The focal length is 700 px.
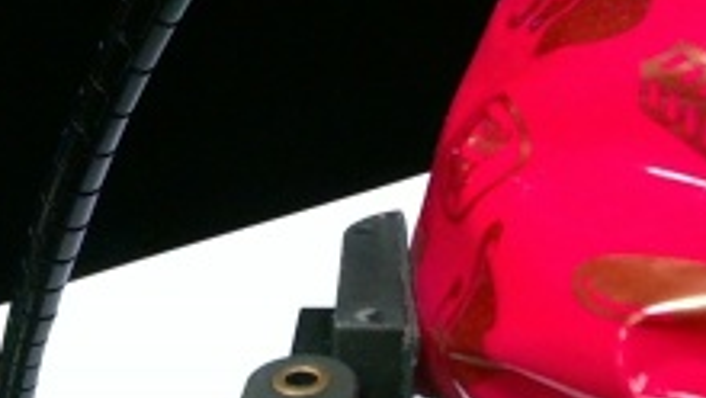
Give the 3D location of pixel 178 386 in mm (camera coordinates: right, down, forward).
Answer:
(-79, 85, 316)

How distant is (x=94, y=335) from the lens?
354mm

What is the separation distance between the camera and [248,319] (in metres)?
0.36

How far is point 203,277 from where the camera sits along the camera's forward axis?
0.39 metres

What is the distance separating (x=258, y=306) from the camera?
0.36 metres

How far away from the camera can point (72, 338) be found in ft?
1.16

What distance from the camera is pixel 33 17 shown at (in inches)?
27.13

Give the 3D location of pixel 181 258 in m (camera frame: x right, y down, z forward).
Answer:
(-0.100, 0.035, 0.413)

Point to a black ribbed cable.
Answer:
(117, 123)

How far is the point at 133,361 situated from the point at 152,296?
0.171ft

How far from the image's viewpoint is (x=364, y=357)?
80 mm

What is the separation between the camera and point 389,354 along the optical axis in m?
0.08
